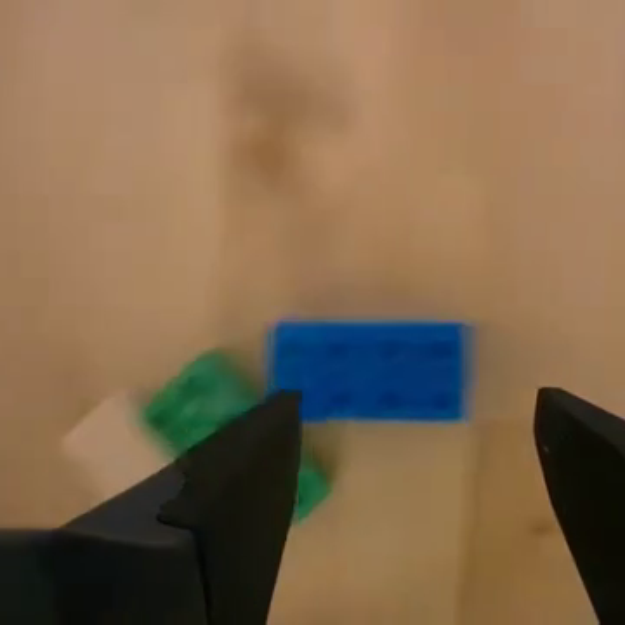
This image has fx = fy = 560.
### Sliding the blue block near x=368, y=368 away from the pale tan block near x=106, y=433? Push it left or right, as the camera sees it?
right

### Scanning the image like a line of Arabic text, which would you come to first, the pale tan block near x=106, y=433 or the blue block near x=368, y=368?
the blue block

